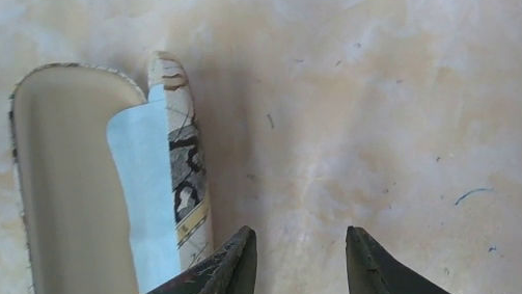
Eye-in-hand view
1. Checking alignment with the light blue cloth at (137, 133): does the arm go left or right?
Left.
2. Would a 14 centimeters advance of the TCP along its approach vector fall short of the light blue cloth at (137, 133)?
No.
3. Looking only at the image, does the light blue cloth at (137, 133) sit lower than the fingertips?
No.
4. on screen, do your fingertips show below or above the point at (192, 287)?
Above.
